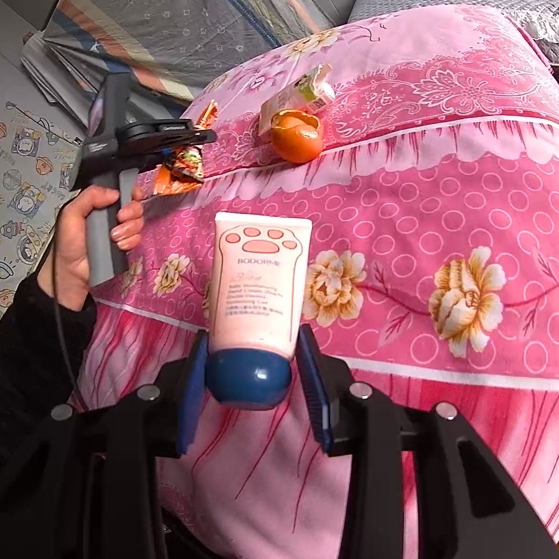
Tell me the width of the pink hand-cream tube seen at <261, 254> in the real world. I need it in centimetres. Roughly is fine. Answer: The pink hand-cream tube seen at <261, 254>: about 4 centimetres.
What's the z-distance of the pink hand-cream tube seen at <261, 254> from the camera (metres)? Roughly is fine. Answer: It's roughly 0.13 metres from the lens.
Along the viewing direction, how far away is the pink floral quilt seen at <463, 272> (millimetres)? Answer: It's roughly 121 millimetres from the lens.
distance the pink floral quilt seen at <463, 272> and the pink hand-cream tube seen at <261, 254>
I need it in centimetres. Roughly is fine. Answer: roughly 10 centimetres
